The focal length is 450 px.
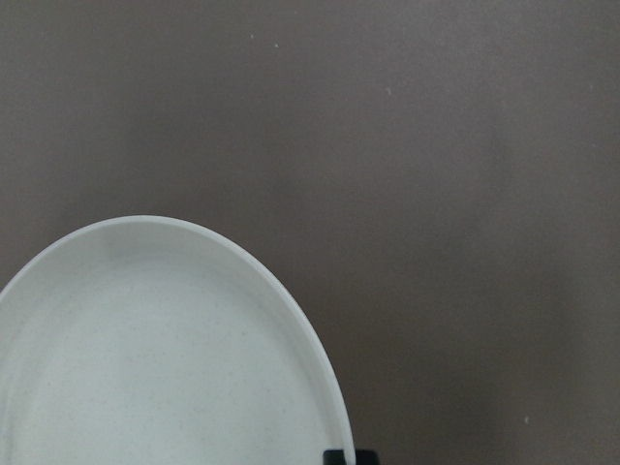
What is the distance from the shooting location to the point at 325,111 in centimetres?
21.9

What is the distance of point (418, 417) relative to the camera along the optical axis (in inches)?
7.63

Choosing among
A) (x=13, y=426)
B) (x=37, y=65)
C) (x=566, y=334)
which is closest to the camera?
(x=566, y=334)

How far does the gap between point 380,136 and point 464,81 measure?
4.6 centimetres

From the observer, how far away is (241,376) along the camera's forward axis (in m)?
0.194

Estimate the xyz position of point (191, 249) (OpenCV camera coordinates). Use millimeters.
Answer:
(-54, 8, 200)

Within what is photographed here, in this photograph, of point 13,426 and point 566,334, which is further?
point 13,426

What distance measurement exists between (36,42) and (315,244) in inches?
7.79

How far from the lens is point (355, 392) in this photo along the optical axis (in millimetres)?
199

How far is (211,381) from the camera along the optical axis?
197 mm

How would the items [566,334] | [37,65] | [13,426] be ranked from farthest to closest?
[37,65], [13,426], [566,334]

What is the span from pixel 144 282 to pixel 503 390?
165mm

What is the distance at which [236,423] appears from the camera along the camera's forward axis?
19.3cm

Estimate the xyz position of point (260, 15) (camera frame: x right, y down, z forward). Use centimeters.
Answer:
(-2.7, -11.2, 23.2)

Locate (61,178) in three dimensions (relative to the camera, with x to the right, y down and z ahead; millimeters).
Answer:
(-132, -28, 237)

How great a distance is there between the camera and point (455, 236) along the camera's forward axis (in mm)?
202

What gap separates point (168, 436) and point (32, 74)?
0.208m

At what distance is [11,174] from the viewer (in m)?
0.243

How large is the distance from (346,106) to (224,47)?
0.238ft

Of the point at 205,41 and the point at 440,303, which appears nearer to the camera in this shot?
the point at 440,303

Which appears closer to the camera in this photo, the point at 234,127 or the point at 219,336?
the point at 219,336

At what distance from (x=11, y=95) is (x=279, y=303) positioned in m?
0.196

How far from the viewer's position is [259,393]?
192mm
